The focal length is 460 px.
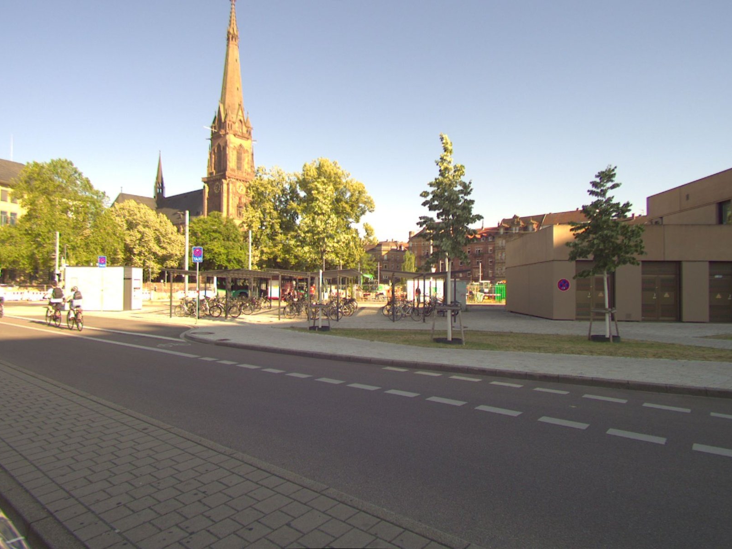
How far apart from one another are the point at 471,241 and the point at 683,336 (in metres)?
9.36

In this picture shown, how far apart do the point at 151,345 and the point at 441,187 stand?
9247 mm

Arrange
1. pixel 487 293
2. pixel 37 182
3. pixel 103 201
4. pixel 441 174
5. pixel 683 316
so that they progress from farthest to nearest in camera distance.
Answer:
pixel 103 201 → pixel 37 182 → pixel 487 293 → pixel 683 316 → pixel 441 174

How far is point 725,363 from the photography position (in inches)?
402

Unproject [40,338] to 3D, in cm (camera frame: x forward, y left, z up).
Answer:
(1334, 991, -188)

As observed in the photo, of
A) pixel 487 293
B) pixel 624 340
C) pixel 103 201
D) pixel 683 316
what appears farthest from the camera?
pixel 103 201

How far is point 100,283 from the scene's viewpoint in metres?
28.2

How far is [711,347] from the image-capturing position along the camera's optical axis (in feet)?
45.1

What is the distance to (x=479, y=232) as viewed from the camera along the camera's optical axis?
519 inches

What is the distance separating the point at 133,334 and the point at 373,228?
57.3 m

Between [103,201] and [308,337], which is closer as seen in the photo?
[308,337]

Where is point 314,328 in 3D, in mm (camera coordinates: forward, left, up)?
(17926, 2076, -2080)

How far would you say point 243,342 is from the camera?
1202 cm

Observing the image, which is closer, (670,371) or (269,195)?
(670,371)

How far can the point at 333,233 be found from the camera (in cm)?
1866

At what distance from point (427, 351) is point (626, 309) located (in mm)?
15870

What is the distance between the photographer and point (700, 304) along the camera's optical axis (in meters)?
22.4

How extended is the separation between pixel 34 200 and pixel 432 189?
71695 millimetres

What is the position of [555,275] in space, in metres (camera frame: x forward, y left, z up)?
(22.67, -9.13, -0.02)

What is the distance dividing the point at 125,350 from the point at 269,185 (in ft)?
207

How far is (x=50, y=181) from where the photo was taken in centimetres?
6522

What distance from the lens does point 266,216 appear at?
68.4m

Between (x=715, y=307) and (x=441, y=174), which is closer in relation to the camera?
(x=441, y=174)
